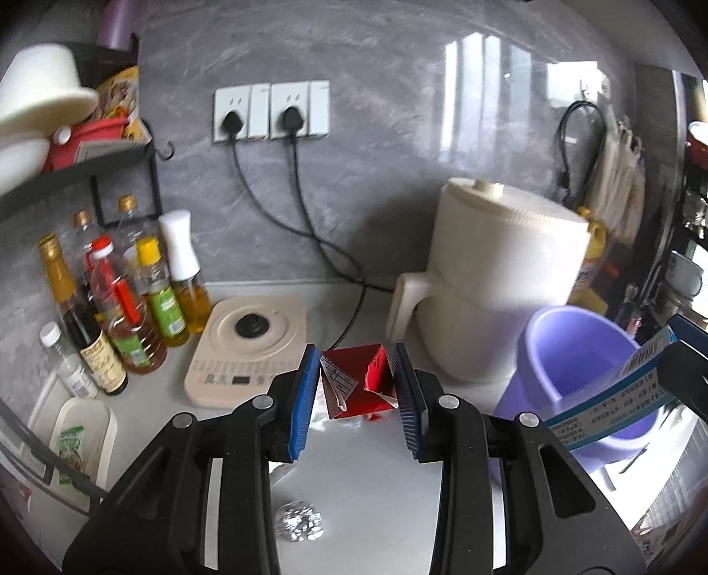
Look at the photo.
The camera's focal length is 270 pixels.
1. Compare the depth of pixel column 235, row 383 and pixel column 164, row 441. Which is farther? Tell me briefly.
Pixel column 235, row 383, I'd say.
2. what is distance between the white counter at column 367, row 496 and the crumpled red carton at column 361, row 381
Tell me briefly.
About 8.8 inches apart.
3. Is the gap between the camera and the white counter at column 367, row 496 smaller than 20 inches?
yes
